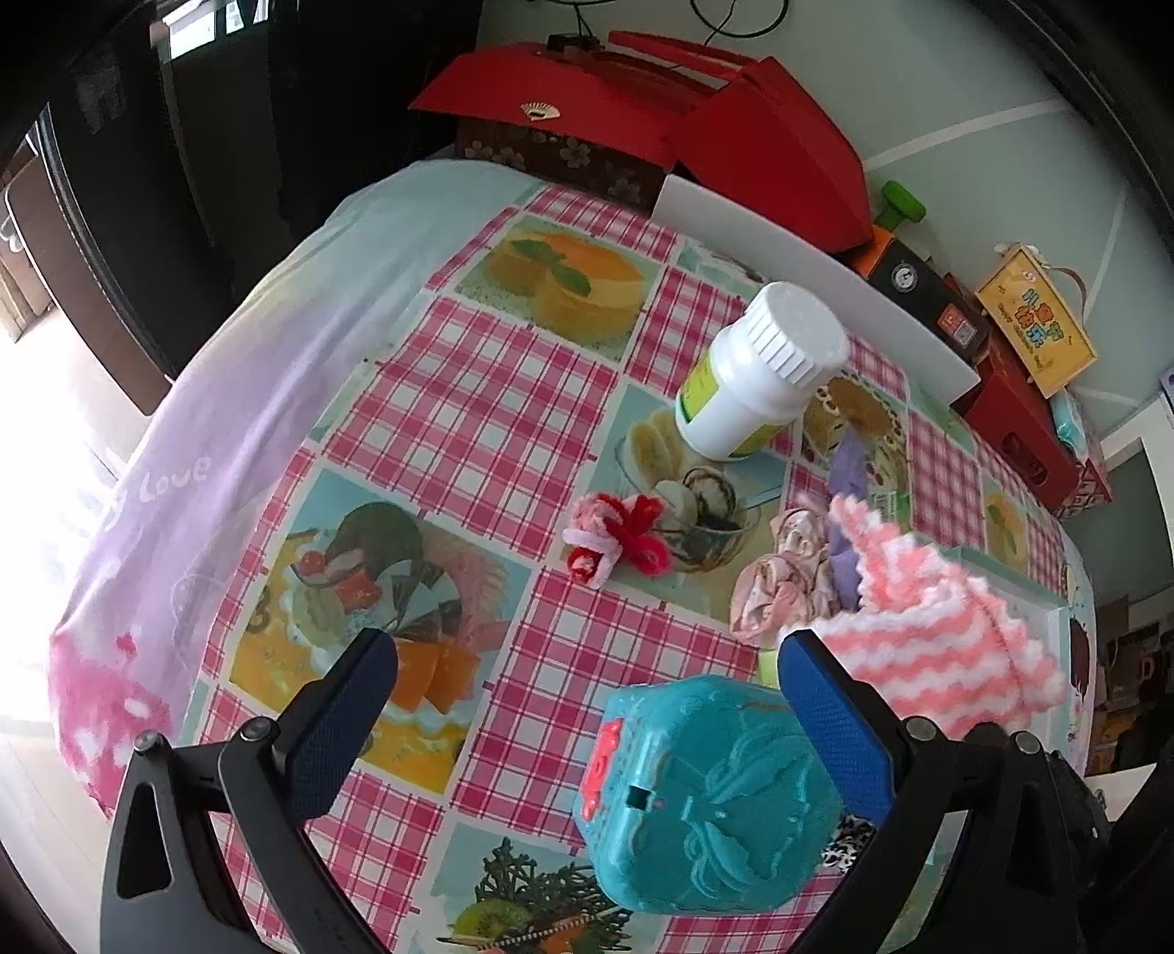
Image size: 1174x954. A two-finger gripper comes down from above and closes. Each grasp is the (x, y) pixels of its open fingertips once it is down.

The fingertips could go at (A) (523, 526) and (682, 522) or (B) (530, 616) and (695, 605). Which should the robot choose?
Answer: A

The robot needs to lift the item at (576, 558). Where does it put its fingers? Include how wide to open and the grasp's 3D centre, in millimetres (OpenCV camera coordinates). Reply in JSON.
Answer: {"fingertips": [[562, 492], [660, 602]], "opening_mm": 70, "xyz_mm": [13, 20, 211]}

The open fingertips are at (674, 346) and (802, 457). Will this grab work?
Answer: No

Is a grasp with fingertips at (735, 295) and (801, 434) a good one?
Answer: Yes

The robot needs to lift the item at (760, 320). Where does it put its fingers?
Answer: [[718, 309], [825, 414]]

